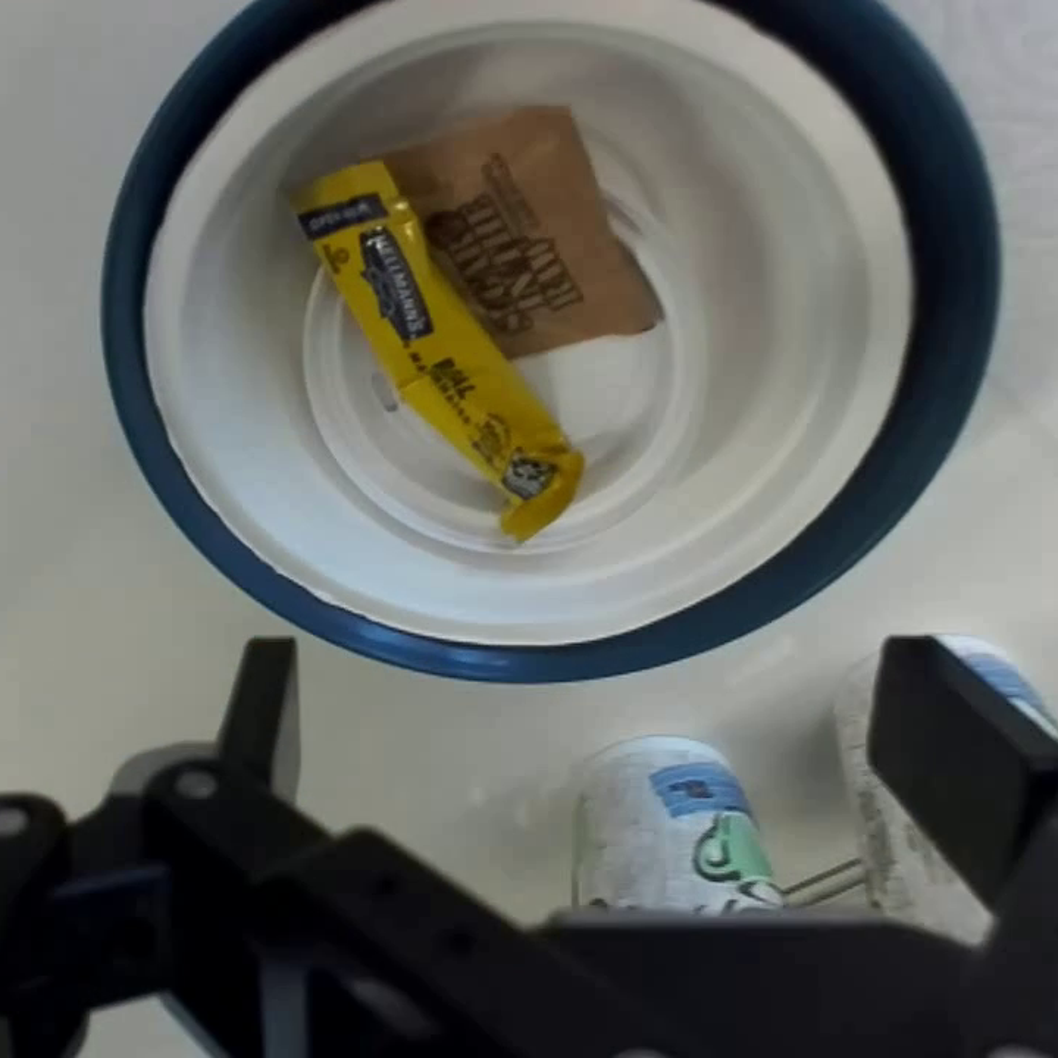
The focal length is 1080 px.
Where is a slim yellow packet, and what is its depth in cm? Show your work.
Position in the image: (447, 357)
Opposite edges: (322, 178), (553, 520)
Size in the image = sqrt((553 - 322)^2 + (520 - 178)^2) = 413 px
Actual size ≈ 9.5 cm
Distance = focal length * actual size / size in the image = 1080 * 9.5 / 413 = 24.8 cm
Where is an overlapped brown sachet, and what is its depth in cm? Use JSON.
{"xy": [550, 237], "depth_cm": 22.8}
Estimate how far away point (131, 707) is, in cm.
39.6
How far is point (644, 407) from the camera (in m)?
0.26
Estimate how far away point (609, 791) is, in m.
0.38
